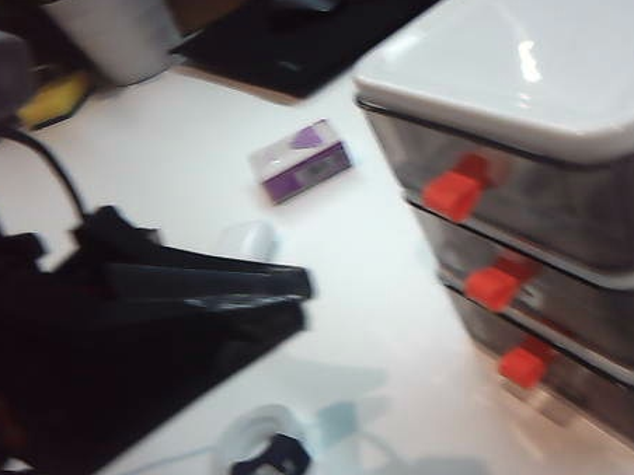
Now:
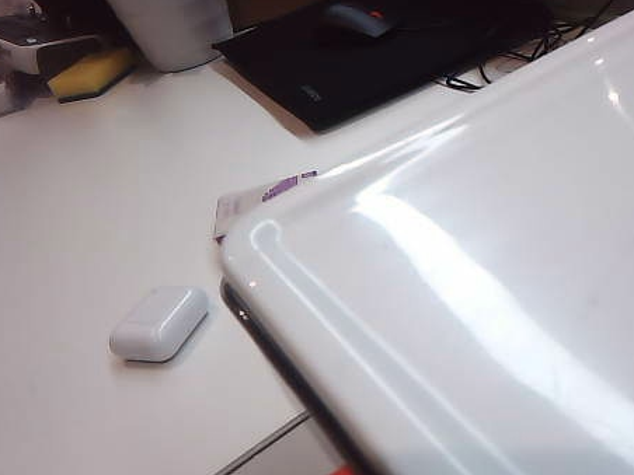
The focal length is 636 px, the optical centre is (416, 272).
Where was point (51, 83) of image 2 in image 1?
[20, 113]
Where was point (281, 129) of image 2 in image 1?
[265, 103]
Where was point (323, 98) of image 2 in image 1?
[301, 68]
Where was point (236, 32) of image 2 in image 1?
[185, 37]
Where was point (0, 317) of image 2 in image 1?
hidden
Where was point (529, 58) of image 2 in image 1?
hidden
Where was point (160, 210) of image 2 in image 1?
[187, 185]
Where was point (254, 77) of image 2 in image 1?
[225, 67]
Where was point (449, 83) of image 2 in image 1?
hidden
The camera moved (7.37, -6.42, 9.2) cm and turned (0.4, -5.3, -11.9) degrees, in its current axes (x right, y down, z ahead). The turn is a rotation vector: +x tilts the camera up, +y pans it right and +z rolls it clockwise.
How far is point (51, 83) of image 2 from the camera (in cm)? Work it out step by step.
Match in image 1: (20, 113)
Lens distortion: small
With the camera's turn undone = (20, 113) rotated by (-0.4, 5.3, 11.9) degrees = (136, 57)
Shift in x = 136 − 51 = 85 px
Pixels from centre = 136 − 416 = -280 px
Depth = (focal length × move right − pixels from centre × move ahead) ÷ shift = (636 × 7.37 − (-280) × 9.2) ÷ 85 = (4687.32 − (-2576)) ÷ 85 = 7263.32 ÷ 85 = 85.5 cm
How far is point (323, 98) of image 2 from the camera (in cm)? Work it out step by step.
Match in image 1: (301, 68)
Lens distortion: small
With the camera's turn undone = (301, 68) rotated by (-0.4, 5.3, 11.9) degrees = (404, 62)
Shift in x = 404 − 323 = 81 px
Pixels from centre = 404 − 416 = -12 px
Depth = (focal length × move right − pixels from centre × move ahead) ÷ shift = (636 × 7.37 − (-12) × 9.2) ÷ 81 = (4687.32 − (-110.4)) ÷ 81 = 4797.72 ÷ 81 = 59.2 cm
